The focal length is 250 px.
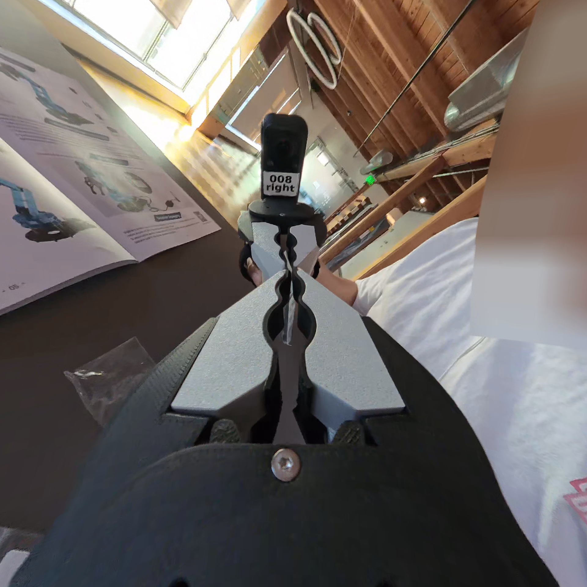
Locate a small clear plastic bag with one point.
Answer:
(288,324)

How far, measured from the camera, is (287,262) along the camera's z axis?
19.3 cm

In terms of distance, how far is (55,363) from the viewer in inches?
5.37

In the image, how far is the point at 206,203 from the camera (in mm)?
441

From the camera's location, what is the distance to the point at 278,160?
0.249 meters

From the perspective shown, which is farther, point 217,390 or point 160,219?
point 160,219

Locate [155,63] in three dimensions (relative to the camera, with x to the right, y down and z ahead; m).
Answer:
(-2.355, -3.931, 4.202)

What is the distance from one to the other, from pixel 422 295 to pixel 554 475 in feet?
0.674

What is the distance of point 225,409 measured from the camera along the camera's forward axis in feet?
0.212

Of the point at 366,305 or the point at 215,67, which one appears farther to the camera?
the point at 215,67

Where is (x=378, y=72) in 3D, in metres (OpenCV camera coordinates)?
(1.575, -4.076, 4.538)

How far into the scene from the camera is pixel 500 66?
1908mm

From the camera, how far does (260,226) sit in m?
0.238

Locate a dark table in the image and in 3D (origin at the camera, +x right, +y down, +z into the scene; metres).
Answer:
(143, 317), at (-0.120, 0.019, 0.196)

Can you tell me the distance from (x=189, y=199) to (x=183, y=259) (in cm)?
16.3

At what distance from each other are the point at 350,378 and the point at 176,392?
1.95 inches

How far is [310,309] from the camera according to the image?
100 millimetres

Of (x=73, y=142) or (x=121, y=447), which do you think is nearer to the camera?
(x=121, y=447)

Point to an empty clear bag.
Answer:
(108, 378)

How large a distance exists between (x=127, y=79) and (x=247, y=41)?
7.968ft

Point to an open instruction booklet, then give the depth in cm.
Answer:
(79, 178), 23.6 cm
